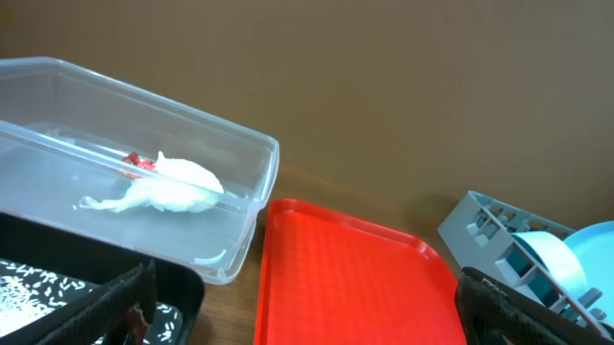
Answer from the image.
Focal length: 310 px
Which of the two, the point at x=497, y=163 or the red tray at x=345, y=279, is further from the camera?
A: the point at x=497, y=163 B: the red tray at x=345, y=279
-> A
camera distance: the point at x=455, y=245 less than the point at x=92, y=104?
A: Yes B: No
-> B
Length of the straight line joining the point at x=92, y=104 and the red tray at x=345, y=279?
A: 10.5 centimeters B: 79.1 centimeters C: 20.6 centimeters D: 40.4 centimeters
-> D
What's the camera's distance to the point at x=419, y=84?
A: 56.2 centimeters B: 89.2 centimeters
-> A
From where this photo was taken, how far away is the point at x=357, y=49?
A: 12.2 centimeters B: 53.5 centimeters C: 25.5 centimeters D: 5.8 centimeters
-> B
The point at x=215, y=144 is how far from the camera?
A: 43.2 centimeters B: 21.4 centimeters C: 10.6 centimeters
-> A
